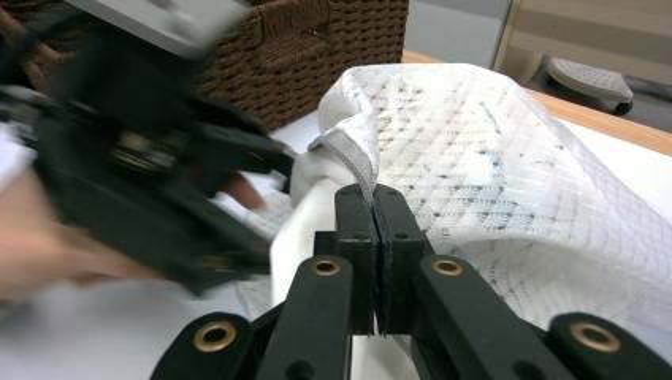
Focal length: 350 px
Calculate the distance from point (309, 263) to point (515, 35). Answer in cm. Use a full sentence. From point (309, 263) to point (515, 35) it is 151.6 cm.
Estimate the camera's range to point (211, 216). Answer in cm. Use a full sentence. Seen from the camera, point (211, 216) lies at a depth of 13.4 cm.
Which is at less depth: point (515, 35) or point (157, 262)? Use a full sentence. Depth-wise, of point (515, 35) and point (157, 262), the nearer is point (157, 262).
What's the distance from my viewpoint to point (623, 45), in cm? Use a full sentence. Point (623, 45) sits 110.8 cm from the camera.
How far do you reckon point (623, 45) is from point (91, 217), in cm? Use a full sentence. The estimated distance from point (91, 217) to point (623, 45) is 149.7 cm.
What depth would a depth sensor at the camera report for point (309, 263), in cm? Use a full sentence. Point (309, 263) appears at a camera distance of 7.1 cm.
